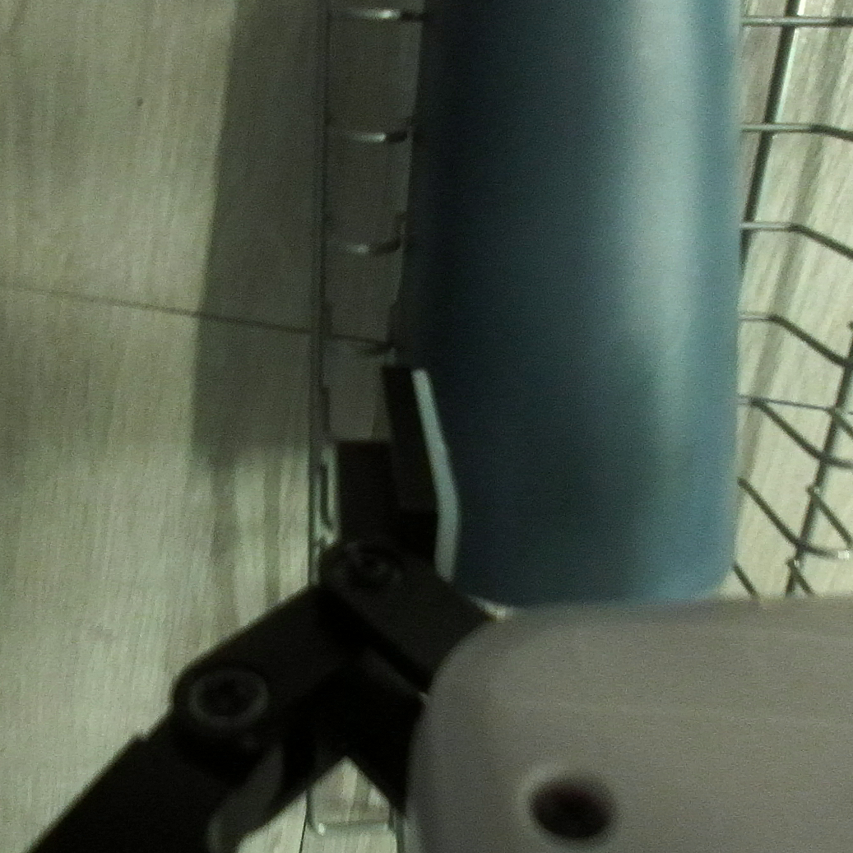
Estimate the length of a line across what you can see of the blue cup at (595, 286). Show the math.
Physical span: about 7.5 cm
Edge pixels: (405, 286), (739, 286)
Span in pixels = 739 - 405 = 334 px
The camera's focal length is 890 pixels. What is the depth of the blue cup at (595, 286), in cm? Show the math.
Distance = focal length * physical span / span in pixels = 890 * 7.5 / 334 = 20.0 cm
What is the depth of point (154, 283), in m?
0.285
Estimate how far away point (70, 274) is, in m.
0.286
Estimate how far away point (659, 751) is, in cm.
6.9
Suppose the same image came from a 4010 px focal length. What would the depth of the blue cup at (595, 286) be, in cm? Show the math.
Distance = focal length * physical span / span in pixels = 4010 * 7.5 / 334 = 90.0 cm
